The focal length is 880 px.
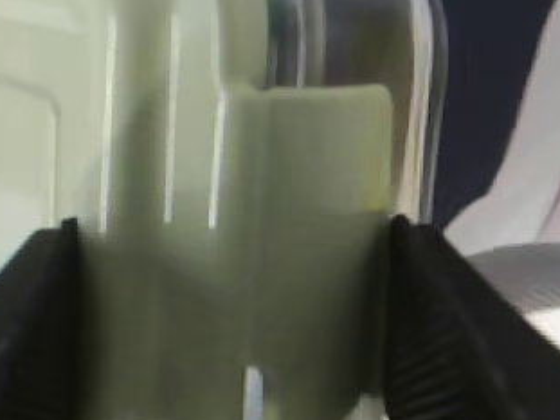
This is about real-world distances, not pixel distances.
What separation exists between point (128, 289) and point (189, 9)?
0.110 ft

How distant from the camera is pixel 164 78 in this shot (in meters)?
0.099

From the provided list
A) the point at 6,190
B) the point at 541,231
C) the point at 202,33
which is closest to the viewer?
the point at 202,33

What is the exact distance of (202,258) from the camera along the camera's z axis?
99 millimetres

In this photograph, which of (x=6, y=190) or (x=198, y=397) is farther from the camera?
(x=6, y=190)

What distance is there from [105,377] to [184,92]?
0.036 m

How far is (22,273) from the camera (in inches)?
3.99

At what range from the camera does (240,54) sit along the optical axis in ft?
0.311

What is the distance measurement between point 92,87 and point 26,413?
1.50 inches

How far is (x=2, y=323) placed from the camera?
3.58 inches

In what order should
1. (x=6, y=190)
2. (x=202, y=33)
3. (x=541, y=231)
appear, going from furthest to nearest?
(x=541, y=231) > (x=6, y=190) > (x=202, y=33)

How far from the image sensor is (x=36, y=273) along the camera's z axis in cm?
10.1

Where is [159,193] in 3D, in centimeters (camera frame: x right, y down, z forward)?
(-1.4, -0.2, 10.2)

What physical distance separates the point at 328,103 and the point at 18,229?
0.180 ft

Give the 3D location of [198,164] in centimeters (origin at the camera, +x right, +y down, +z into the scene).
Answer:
(-0.9, -0.5, 9.8)

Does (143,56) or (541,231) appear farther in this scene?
(541,231)

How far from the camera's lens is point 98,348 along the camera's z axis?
0.109 metres

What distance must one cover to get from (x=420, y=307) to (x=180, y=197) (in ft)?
0.096

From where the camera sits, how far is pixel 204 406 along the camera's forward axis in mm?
102

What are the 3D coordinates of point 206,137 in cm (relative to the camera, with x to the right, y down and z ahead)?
(-0.8, -0.8, 9.7)

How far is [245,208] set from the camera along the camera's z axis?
3.80 inches
